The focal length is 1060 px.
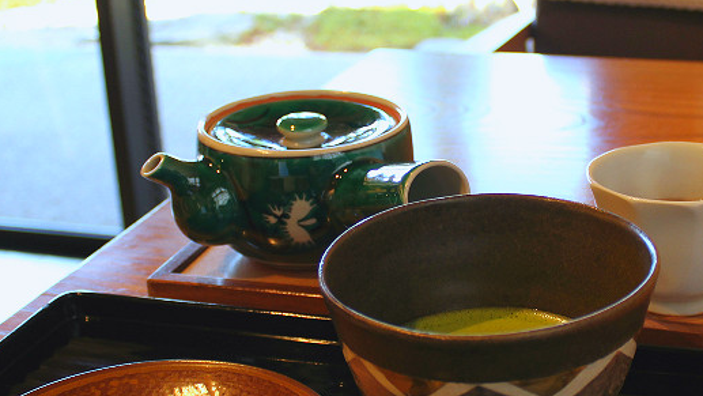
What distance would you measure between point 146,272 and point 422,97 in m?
0.42

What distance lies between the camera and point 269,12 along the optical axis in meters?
2.14

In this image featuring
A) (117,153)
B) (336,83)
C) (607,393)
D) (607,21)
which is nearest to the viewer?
(607,393)

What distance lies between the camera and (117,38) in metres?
2.02

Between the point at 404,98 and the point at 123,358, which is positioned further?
the point at 404,98

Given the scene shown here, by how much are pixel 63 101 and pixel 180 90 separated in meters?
0.26

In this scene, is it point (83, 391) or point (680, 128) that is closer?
point (83, 391)

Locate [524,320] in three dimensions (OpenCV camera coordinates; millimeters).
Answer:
(82, 58, 501)

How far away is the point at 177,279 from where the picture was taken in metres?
0.64

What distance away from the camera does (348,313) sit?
16.4 inches

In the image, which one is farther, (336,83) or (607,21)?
(607,21)

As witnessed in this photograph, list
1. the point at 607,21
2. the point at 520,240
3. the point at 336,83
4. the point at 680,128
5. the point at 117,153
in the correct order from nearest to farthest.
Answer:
the point at 520,240
the point at 680,128
the point at 336,83
the point at 607,21
the point at 117,153

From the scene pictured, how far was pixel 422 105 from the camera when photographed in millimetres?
994

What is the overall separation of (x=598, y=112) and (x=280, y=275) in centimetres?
43

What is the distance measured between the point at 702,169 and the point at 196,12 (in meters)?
1.66

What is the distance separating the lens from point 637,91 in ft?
3.34

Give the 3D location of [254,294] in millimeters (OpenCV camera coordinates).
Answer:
(-57, 57, 624)

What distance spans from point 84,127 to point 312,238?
1.75 meters

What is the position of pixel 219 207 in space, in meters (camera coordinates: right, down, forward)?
(-0.08, 0.01, 0.62)

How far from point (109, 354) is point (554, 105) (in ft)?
1.81

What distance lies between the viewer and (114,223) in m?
2.30

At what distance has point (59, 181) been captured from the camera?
2.33 m

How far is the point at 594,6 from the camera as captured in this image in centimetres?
144
